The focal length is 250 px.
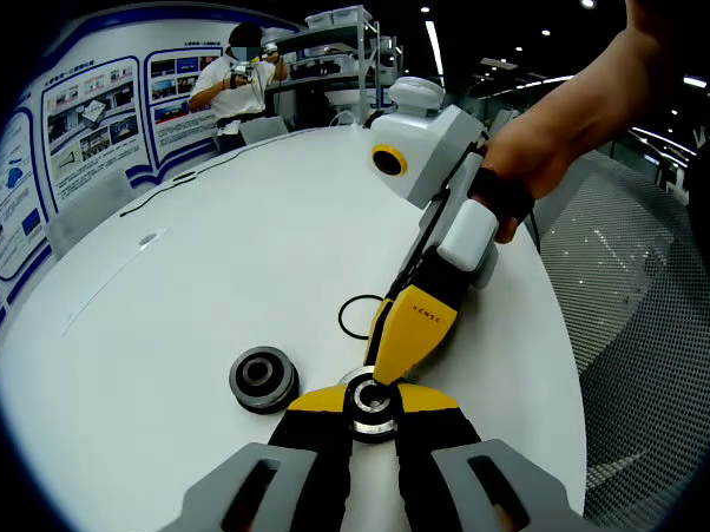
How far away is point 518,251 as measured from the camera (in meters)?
0.243

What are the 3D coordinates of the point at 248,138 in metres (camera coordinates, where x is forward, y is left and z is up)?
(1.251, 0.642, 0.757)

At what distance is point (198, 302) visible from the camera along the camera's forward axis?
0.677ft

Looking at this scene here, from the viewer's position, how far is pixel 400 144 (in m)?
0.144

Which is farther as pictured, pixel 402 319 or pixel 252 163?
pixel 252 163

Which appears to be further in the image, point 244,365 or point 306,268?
point 306,268

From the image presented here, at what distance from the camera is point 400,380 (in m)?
0.120

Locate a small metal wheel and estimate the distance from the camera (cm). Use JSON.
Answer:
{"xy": [373, 405], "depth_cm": 11.4}

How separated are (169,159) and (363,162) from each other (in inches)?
82.71

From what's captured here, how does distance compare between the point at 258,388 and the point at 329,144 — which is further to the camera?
the point at 329,144

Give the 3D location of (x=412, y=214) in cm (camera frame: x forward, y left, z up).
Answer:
(32.5, -7.6, 7.0)

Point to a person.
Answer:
(237, 76)

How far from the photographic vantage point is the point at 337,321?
0.604 ft

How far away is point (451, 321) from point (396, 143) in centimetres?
11.3

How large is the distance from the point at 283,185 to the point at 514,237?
1.355ft

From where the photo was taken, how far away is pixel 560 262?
0.697ft

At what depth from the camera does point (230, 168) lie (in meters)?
0.703

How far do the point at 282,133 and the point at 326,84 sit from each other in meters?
1.190

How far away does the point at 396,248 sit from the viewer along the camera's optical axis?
0.259m
